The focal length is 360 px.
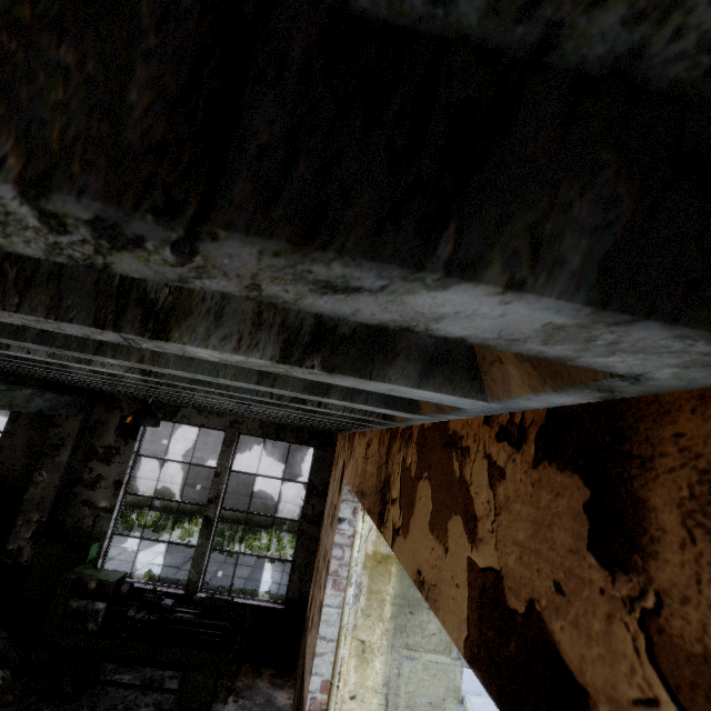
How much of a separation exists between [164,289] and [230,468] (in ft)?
25.2

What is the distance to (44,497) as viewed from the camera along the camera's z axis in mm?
6832

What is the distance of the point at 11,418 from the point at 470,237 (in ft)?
33.1

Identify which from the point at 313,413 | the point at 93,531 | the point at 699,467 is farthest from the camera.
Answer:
the point at 93,531

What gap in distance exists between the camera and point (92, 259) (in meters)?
0.38

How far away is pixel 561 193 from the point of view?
0.94 ft

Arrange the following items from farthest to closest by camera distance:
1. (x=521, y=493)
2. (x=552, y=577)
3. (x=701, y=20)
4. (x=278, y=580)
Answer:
(x=278, y=580)
(x=521, y=493)
(x=552, y=577)
(x=701, y=20)

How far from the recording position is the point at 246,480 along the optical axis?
16750mm

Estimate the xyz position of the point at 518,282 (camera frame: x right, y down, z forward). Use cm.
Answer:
(13, -6, 29)

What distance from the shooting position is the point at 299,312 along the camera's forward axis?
77 centimetres

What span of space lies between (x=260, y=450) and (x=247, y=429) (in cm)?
1010

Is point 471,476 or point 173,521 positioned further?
point 173,521

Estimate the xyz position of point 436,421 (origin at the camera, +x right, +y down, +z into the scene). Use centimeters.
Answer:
(32, 27, 143)

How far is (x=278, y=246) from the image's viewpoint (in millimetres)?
286

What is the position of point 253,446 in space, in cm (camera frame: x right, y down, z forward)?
(-490, 436, 1712)

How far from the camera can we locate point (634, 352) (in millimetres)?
374

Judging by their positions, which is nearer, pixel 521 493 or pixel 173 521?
pixel 521 493

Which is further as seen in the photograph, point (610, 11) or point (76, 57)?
point (76, 57)

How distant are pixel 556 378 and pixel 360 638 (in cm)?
489

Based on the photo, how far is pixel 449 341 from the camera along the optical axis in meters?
0.79

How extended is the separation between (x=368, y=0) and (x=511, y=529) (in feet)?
2.96

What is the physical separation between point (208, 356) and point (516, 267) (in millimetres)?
744

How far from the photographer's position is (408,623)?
13.9ft
